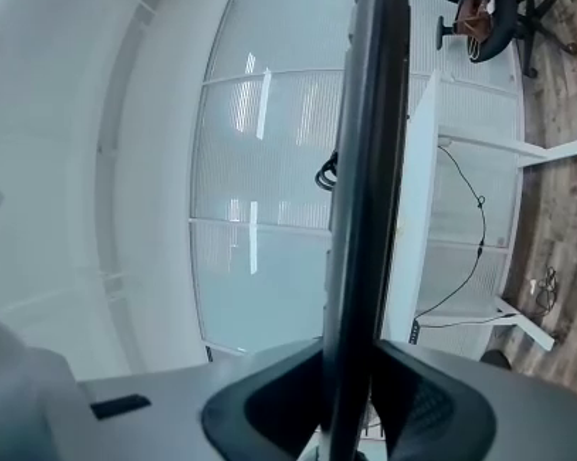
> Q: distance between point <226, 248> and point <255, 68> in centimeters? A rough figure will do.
About 127 cm apart.
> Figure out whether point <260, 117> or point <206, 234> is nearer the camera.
I'd say point <260, 117>.
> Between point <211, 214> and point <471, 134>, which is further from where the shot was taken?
Point <211, 214>, it's more distant.
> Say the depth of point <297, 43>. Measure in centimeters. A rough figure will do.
It's roughly 123 cm from the lens.
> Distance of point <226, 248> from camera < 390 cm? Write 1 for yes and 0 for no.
1
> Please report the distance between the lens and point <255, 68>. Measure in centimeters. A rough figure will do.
Its depth is about 135 cm.
